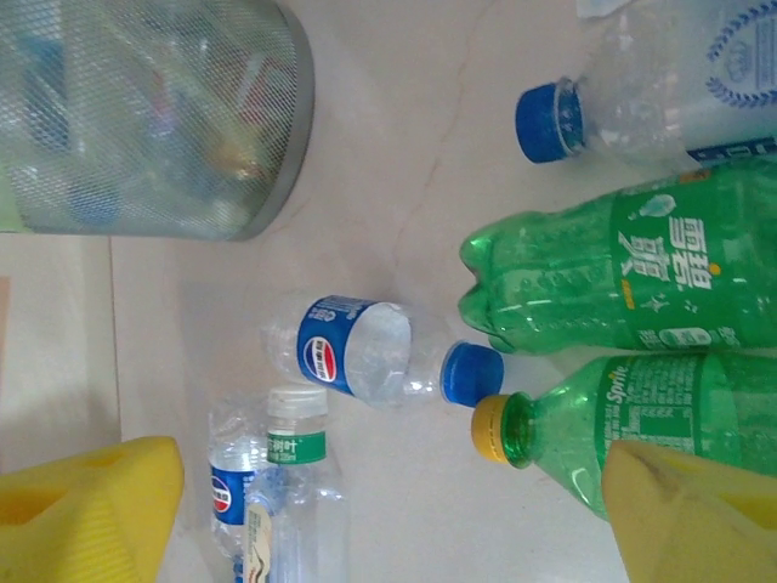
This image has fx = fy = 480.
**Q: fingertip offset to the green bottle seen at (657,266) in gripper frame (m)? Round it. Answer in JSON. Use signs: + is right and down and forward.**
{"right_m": 0.08, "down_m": -0.01, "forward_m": 0.07}

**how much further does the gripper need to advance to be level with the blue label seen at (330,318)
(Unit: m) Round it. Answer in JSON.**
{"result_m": 0.16}

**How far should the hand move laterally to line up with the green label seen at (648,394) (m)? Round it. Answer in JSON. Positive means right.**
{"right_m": 0.08}

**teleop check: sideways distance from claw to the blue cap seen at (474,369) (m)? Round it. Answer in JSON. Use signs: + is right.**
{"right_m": 0.04}

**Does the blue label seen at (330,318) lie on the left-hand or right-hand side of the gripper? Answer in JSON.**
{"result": "left"}

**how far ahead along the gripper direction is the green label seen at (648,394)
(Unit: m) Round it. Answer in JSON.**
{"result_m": 0.05}

